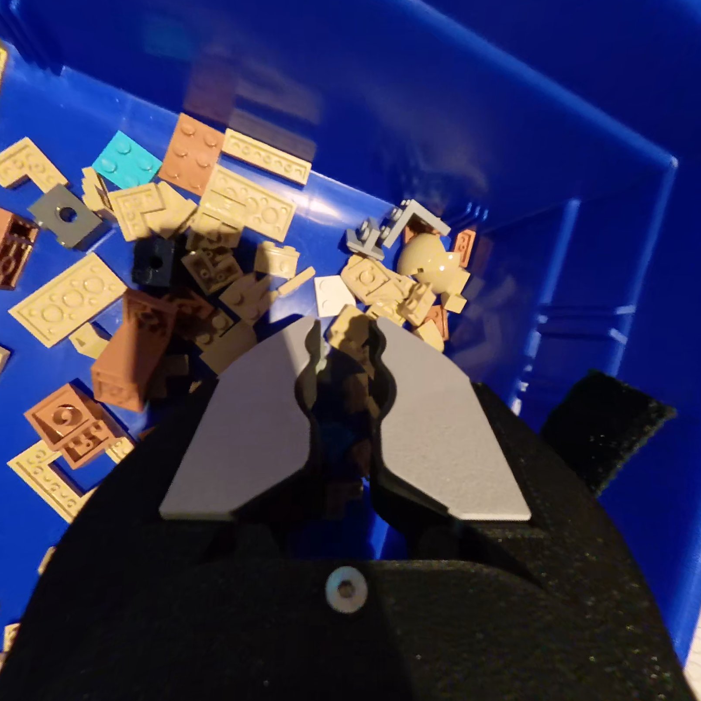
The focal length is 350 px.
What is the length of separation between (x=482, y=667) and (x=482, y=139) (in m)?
0.118

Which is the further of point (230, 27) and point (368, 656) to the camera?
point (230, 27)

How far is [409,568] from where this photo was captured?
0.053 m

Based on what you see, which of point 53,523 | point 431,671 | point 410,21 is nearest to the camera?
point 431,671

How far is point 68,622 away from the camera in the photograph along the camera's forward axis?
0.049 m

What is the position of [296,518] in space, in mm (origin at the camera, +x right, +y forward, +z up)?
(-12, 76, -36)

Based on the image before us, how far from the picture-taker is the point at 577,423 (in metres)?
0.086

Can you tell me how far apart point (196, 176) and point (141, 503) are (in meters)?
0.111

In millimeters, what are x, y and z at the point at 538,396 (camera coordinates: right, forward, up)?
(59, 112, -15)

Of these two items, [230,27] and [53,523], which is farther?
[53,523]

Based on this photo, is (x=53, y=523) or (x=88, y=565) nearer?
(x=88, y=565)

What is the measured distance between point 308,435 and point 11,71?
0.495ft

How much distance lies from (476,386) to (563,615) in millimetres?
53

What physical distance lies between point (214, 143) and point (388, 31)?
7.5 cm

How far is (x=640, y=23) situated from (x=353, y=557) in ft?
0.621

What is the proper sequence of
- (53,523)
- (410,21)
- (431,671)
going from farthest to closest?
1. (53,523)
2. (410,21)
3. (431,671)

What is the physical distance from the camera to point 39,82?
4.46 inches

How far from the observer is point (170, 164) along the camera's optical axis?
0.123 meters

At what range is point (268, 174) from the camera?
13.6 centimetres

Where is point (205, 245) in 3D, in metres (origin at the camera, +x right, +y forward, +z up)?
(-0.052, 0.126, 0.038)

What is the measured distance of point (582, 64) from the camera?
7.5cm

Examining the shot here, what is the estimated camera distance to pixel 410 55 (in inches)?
3.22

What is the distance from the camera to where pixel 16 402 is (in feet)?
0.393
